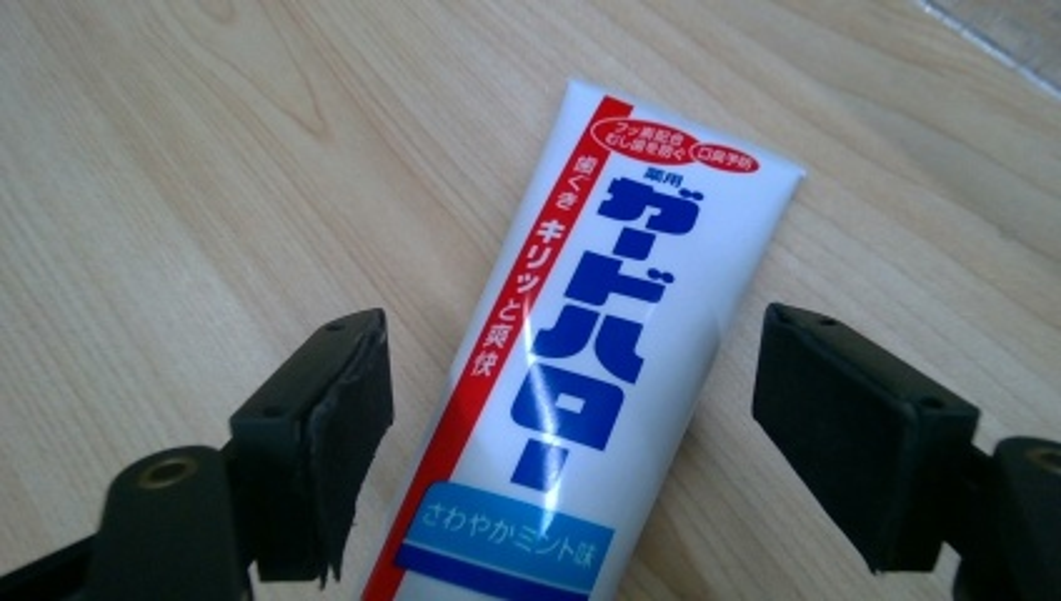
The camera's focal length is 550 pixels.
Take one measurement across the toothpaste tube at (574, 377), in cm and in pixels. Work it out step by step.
True size ≈ 4.5 cm
Edge pixels: (469, 334), (686, 424)
Size in the image = sqrt((686 - 469)^2 + (424 - 334)^2) = 235 px
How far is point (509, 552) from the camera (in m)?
0.084
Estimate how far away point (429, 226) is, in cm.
13.5
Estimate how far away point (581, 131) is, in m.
0.124
